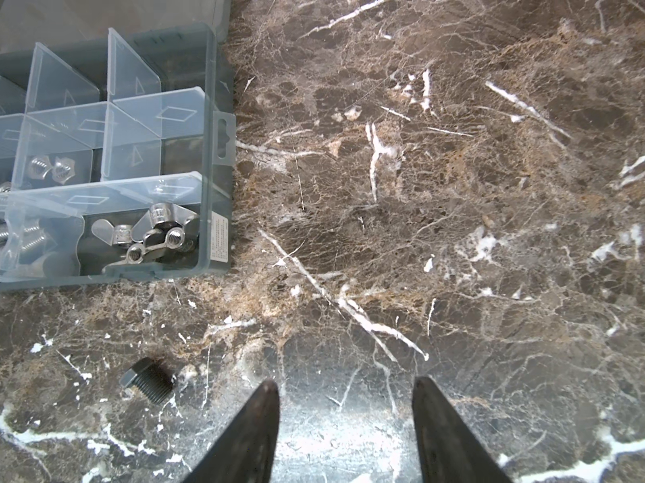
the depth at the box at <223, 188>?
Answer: About 23.1cm
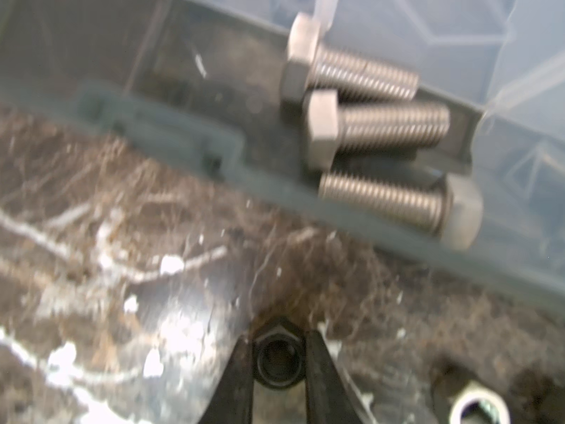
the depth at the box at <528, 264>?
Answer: About 9.7cm
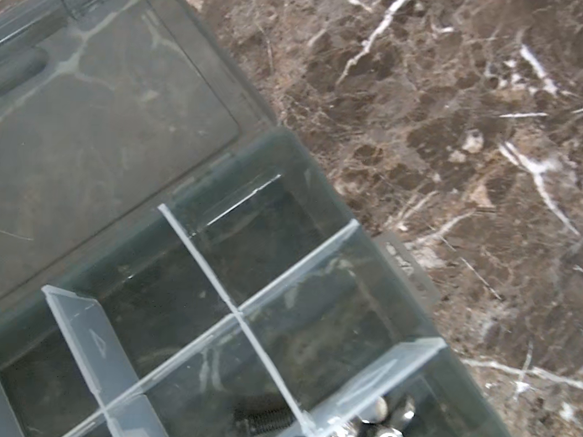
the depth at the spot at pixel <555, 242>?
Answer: About 24.6cm
